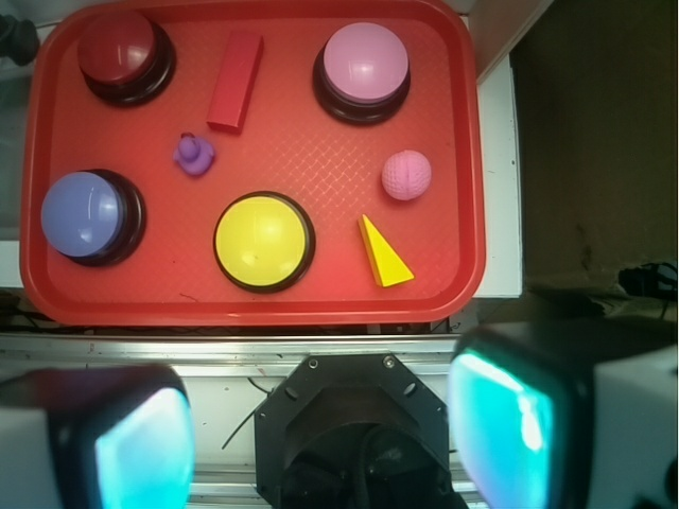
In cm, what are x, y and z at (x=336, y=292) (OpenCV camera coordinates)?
(1.3, 2.9, 30.8)

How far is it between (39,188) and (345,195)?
0.275 meters

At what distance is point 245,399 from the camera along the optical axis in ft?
0.992

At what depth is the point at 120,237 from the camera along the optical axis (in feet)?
0.929

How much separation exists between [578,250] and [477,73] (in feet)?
0.613

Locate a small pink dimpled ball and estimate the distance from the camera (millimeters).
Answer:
(406, 175), 276 millimeters

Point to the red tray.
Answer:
[307,309]

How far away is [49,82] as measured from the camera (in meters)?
0.303

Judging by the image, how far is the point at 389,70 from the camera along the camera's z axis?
0.280m

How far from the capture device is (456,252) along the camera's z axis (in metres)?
0.312

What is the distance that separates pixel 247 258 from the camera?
27.3 centimetres

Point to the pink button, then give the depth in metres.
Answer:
(365,70), 0.279 metres

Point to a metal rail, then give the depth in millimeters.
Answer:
(243, 349), 301 millimeters

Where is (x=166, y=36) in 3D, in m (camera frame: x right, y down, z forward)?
(-0.143, -0.203, 0.304)

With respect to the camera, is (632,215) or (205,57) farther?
(205,57)

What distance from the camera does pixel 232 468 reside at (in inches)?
11.74

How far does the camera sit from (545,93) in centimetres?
31.7

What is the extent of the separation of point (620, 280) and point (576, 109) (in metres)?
0.153

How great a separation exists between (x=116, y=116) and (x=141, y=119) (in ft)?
0.083
